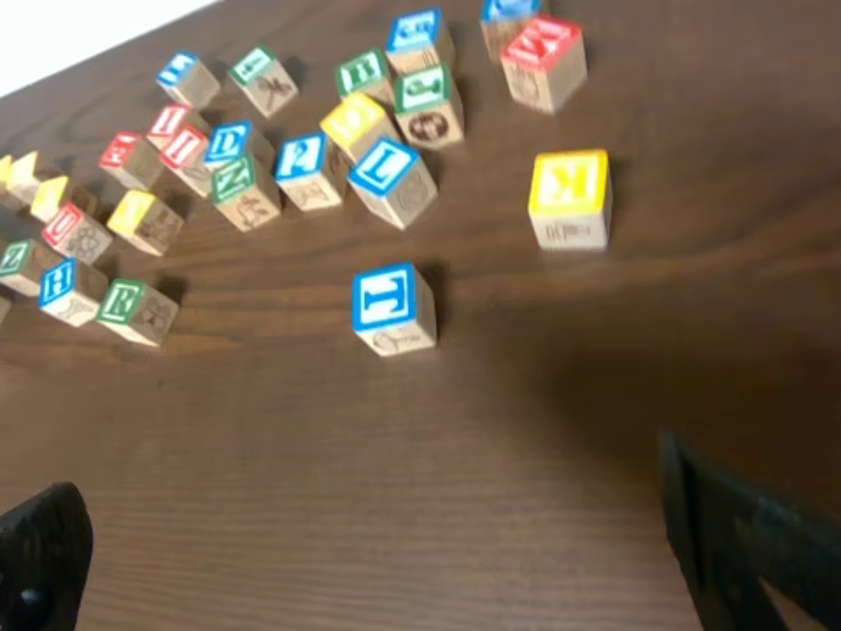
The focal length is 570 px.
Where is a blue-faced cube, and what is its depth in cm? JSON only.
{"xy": [391, 181], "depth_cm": 28.3}
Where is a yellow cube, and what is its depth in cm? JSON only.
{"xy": [570, 190], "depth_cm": 23.8}
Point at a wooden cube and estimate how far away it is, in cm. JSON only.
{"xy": [391, 304], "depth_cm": 25.2}
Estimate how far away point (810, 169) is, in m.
0.230
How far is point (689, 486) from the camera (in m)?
0.085
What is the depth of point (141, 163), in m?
0.412
